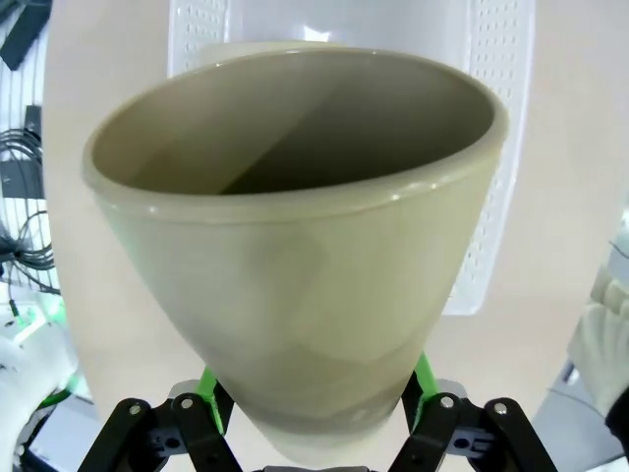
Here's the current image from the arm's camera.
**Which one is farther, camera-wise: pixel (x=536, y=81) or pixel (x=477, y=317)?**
Pixel (x=477, y=317).

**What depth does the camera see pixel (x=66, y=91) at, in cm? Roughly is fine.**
25 cm.

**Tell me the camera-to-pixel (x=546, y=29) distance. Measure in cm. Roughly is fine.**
22 cm.

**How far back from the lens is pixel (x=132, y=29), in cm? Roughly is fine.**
23 cm.

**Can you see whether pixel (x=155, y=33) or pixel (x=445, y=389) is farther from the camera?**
Pixel (x=155, y=33).

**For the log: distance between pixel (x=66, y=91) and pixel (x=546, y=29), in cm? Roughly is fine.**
44 cm.

